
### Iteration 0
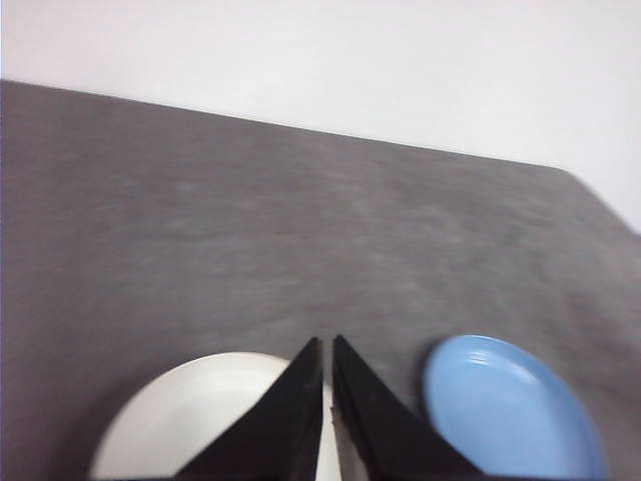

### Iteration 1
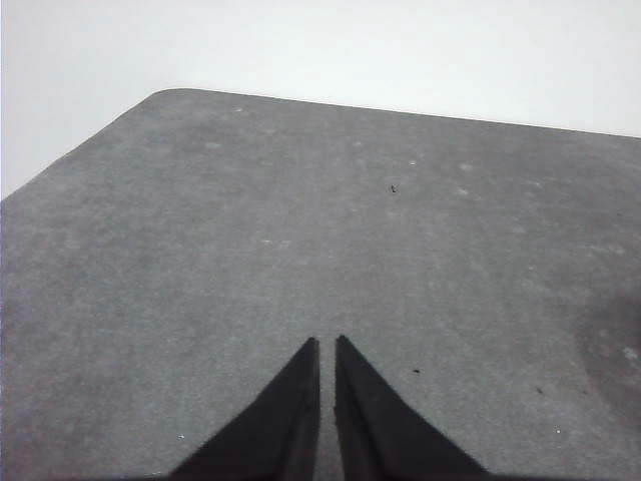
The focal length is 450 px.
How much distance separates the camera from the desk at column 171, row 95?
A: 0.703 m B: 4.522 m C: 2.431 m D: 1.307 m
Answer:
A
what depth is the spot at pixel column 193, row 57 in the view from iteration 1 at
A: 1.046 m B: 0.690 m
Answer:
B
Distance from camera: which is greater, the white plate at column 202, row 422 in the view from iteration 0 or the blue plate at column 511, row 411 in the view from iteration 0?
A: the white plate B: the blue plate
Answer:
B
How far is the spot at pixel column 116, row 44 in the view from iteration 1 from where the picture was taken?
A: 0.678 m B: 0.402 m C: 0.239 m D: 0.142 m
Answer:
A
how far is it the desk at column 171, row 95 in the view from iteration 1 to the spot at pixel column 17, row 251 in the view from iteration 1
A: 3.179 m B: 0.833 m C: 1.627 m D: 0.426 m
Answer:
D
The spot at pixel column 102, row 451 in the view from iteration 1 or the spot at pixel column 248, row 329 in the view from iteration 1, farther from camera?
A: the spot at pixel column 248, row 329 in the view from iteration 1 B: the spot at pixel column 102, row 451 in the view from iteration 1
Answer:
A
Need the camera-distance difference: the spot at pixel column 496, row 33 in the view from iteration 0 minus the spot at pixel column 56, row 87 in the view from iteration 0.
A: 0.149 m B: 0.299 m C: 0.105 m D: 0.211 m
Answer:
A
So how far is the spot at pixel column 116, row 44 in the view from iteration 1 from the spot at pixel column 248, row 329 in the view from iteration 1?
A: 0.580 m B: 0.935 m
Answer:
A
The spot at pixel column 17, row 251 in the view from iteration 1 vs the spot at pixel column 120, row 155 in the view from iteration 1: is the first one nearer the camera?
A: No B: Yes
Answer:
B
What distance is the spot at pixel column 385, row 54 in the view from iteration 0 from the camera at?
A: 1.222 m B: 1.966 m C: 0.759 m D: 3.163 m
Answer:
C
